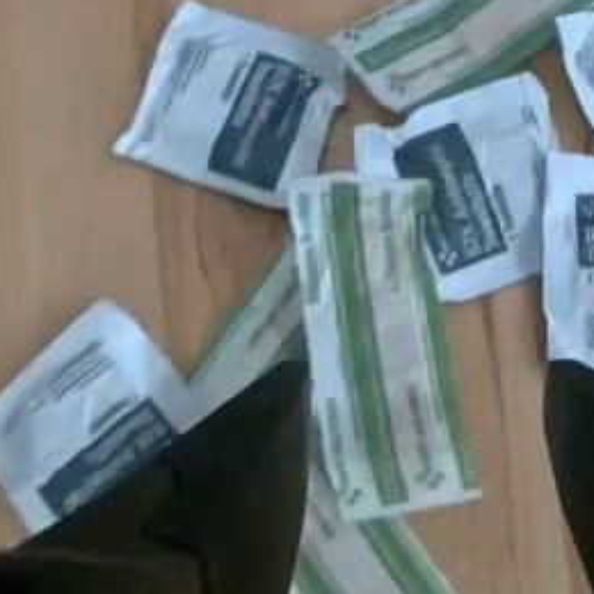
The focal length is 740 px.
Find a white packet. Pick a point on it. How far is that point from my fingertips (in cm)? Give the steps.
Where the fingertips would meet: pixel (438, 388), depth: about 10.9 cm
White packet: pixel (245, 85), depth: about 20.0 cm
Forward = object depth - fingertip depth = 20.0 - 10.9 = 9.1 cm
Right of the fingertips: about -4.3 cm
Down from the fingertips: about -6.6 cm
Straight-line distance = sqrt(forward^2 + right^2 + down^2) = sqrt(9.1^2 + (-4.3)^2 + (-6.6)^2) = 12.0 cm
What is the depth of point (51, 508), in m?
0.177
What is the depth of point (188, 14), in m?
0.205
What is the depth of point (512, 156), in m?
0.194
